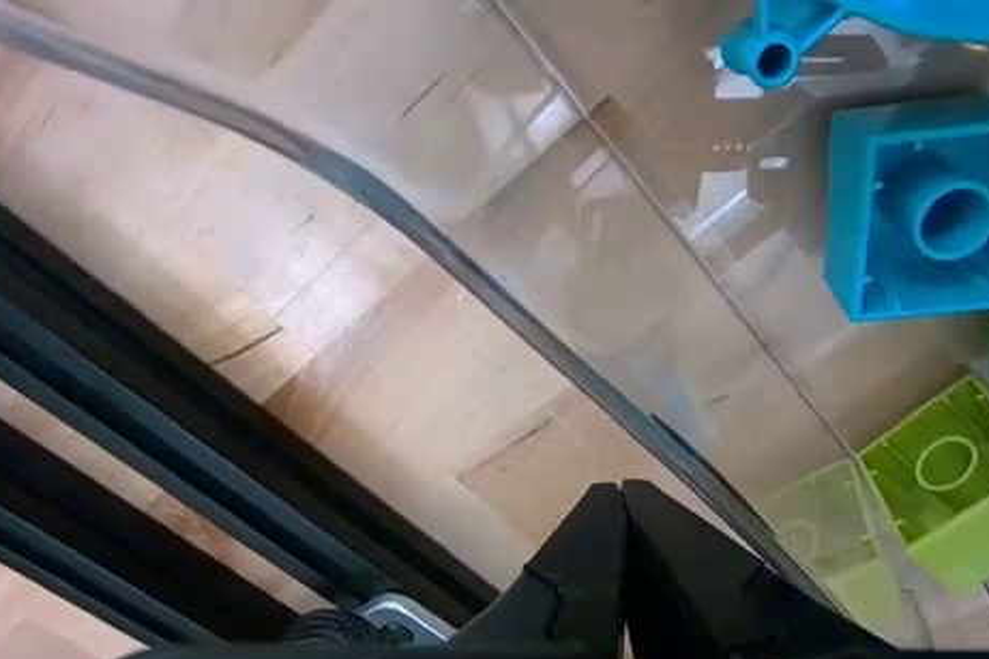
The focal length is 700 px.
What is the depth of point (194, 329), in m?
0.152
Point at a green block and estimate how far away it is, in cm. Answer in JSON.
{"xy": [979, 494], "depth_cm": 15.0}
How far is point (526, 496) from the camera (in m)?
0.176
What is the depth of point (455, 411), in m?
0.162
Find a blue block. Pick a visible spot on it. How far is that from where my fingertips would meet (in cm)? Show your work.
Where the fingertips would meet: at (626, 514), depth ≈ 11.0 cm
Blue block: at (951, 168), depth ≈ 11.8 cm
Ahead = object depth − fingertip depth = 11.8 − 11.0 = 0.8 cm
Right of the fingertips ≈ 5.6 cm
Down from the fingertips ≈ -5.7 cm
Straight-line distance = √(ahead² + right² + down²) = √(0.8² + 5.6² + (-5.7)²) = 8.0 cm
